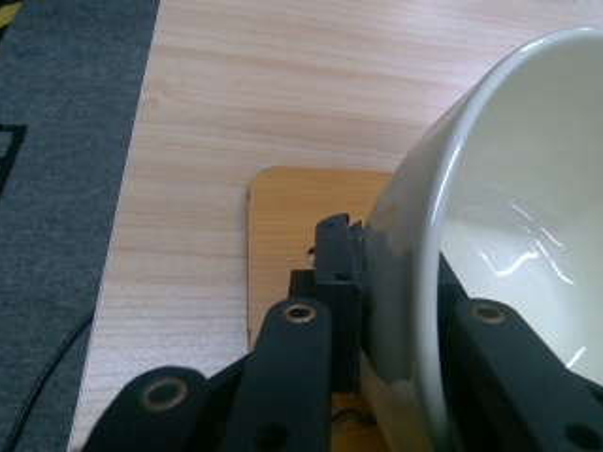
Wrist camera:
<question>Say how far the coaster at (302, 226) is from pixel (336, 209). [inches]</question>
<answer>Taking depth into account, the coaster at (302, 226) and pixel (336, 209) are 0.7 in apart.</answer>
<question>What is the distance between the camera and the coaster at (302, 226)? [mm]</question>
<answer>The estimated depth of the coaster at (302, 226) from the camera is 161 mm.</answer>
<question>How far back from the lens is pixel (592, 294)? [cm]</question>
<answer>The estimated depth of pixel (592, 294) from the camera is 15.9 cm.</answer>
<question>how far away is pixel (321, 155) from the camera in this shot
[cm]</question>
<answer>The range from the camera to pixel (321, 155) is 18.5 cm.</answer>
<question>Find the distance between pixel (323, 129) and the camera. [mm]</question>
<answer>Pixel (323, 129) has a depth from the camera of 193 mm.</answer>
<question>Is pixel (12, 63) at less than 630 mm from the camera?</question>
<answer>no</answer>
